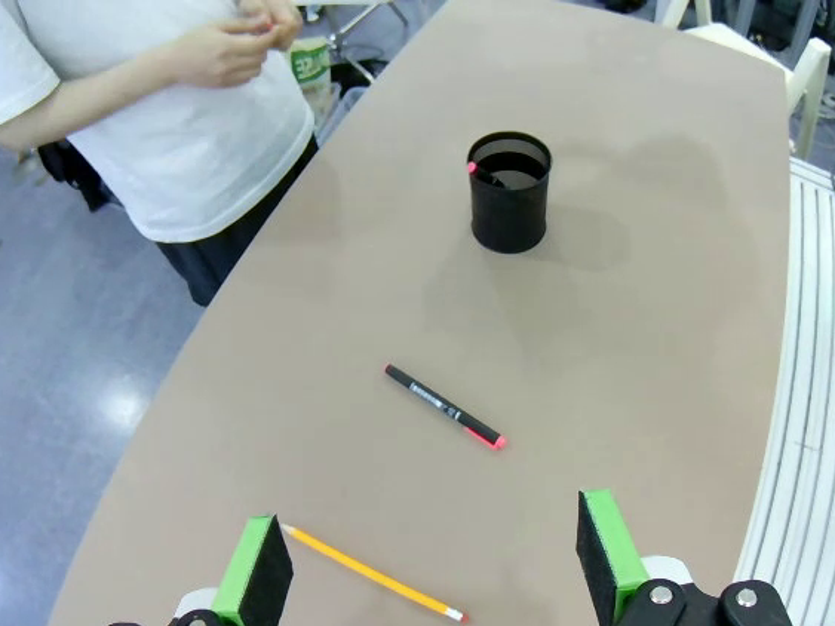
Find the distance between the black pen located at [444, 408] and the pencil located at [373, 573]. About 16.1 centimeters.
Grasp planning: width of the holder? About 7.4 centimeters.
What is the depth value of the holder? About 48.2 centimeters.
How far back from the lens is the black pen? About 49.0 centimeters.
